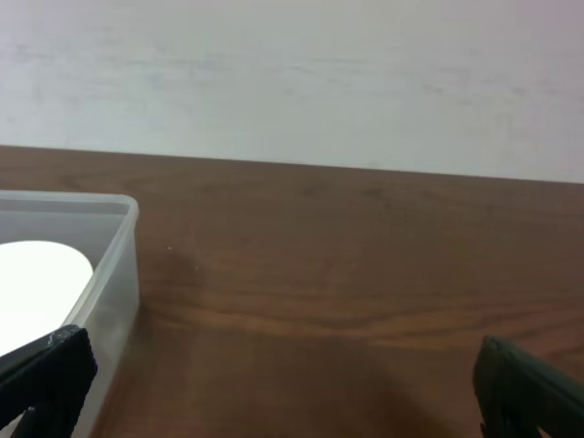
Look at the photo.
Query: depth check: the spot at pixel [551, 279] vs the spot at pixel [548, 352], which is farther
Reply in plain English.
Result: It's the spot at pixel [551, 279].
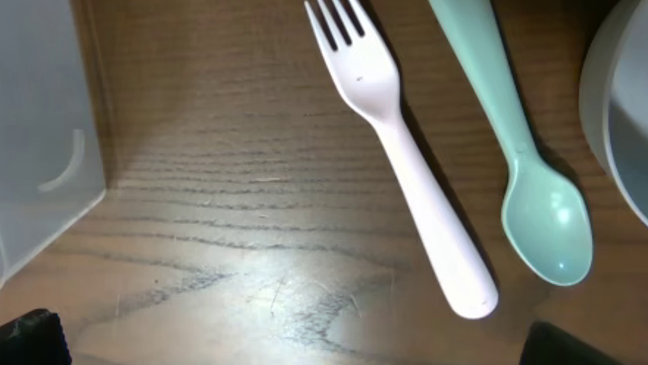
Query: depth check: the spot at pixel [162, 237] vs the mint green spoon at [504, 109], which is farther
Reply in plain English.
Result: It's the spot at pixel [162, 237].
